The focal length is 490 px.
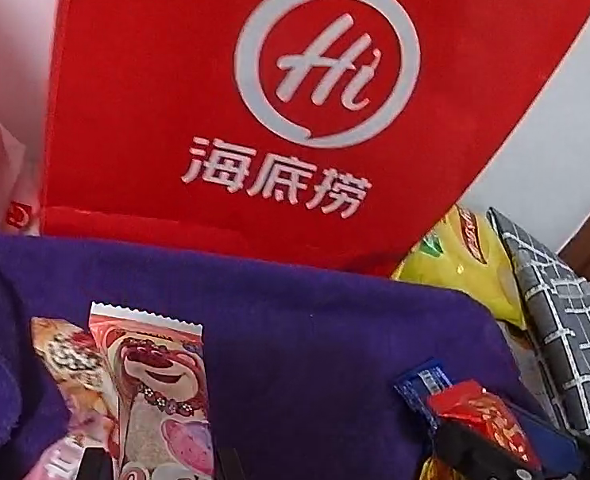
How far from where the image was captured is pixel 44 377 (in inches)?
7.78

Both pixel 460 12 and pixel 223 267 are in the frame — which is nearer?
pixel 460 12

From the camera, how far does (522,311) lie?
0.420 m

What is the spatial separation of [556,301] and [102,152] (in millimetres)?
385

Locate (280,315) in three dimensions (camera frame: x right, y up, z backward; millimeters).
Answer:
(-8, -44, -285)

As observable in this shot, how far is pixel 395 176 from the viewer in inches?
10.09

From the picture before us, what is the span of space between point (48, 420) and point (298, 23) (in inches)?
7.97

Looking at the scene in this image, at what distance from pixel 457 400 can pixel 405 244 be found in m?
0.111

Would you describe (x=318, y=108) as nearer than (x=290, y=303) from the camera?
Yes

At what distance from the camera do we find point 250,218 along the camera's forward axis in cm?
25.4

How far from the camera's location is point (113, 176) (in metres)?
0.216

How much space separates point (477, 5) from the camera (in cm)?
19.2

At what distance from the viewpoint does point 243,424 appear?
9.08 inches

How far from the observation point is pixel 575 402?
1.154ft

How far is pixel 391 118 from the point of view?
0.754ft

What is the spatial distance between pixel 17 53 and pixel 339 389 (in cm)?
27.9

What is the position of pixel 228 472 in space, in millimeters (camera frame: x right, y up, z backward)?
(-13, -50, -97)

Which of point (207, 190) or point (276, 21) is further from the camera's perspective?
point (207, 190)

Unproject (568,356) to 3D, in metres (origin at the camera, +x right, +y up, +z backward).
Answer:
(0.240, -0.081, -0.363)

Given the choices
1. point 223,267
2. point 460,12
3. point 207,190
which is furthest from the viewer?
point 223,267

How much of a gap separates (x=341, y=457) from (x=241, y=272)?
4.47 inches

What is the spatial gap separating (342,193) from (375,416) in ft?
0.421

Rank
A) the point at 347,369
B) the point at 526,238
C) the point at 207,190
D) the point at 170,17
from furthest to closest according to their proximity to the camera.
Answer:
1. the point at 526,238
2. the point at 347,369
3. the point at 207,190
4. the point at 170,17
